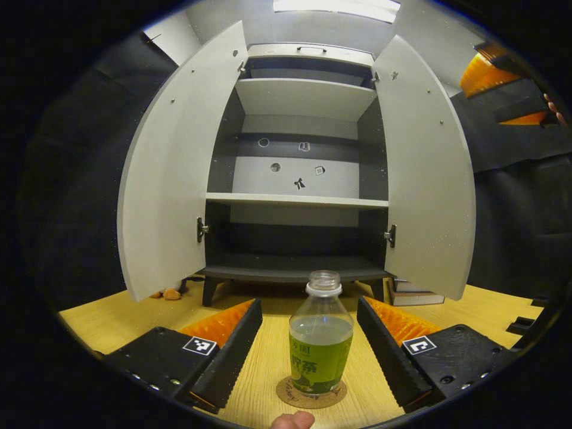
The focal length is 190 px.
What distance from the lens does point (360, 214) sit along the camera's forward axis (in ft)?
2.018

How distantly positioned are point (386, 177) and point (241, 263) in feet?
1.514

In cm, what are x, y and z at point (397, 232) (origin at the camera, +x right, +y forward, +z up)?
(24.7, 36.9, -4.5)

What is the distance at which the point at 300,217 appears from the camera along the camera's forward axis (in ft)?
2.099

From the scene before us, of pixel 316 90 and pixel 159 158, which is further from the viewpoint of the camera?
pixel 316 90

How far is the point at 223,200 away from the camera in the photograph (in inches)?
17.25

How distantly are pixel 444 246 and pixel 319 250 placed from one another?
45.6cm

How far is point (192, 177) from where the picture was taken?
334 mm

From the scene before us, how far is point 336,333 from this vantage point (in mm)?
112

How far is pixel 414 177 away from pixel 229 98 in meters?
0.548

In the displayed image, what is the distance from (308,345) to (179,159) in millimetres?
333

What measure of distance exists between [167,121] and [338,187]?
59.5 cm

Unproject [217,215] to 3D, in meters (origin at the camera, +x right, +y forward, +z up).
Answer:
(-0.188, 0.500, -0.002)

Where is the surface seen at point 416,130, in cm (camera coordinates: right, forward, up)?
(25.6, 28.4, 19.8)

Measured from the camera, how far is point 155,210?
0.731 feet

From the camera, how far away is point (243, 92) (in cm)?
52.2

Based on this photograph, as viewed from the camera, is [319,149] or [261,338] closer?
[261,338]

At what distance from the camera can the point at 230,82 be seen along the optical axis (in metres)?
0.406

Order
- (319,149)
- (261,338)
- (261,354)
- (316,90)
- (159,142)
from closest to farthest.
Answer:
(159,142), (261,354), (261,338), (316,90), (319,149)

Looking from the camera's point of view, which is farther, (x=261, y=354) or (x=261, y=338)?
(x=261, y=338)

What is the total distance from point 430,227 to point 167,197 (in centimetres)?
43.5

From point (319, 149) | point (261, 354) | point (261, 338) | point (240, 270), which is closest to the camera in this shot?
point (261, 354)

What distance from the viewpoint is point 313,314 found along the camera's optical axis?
12.6 centimetres
